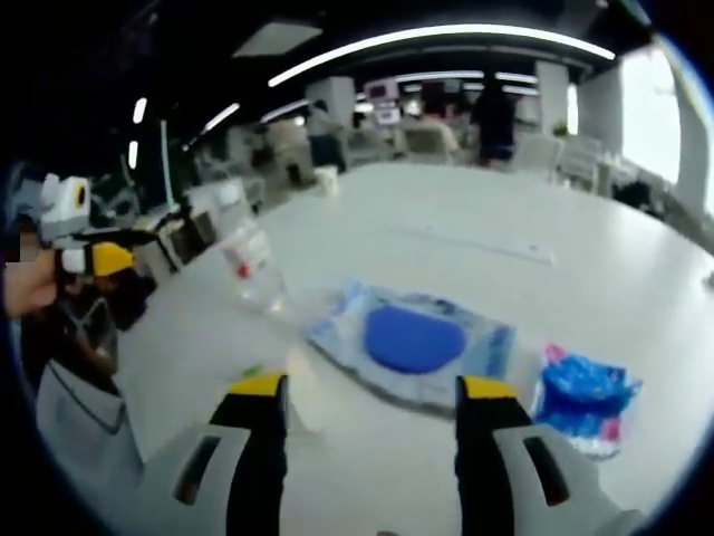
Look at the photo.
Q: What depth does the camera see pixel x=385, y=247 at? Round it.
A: 40 cm.
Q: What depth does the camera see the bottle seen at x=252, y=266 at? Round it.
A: 26 cm.
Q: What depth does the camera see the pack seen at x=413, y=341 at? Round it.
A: 22 cm.
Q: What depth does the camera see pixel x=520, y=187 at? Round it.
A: 60 cm.
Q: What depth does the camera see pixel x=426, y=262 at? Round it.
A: 35 cm.
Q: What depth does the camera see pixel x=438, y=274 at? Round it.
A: 32 cm.
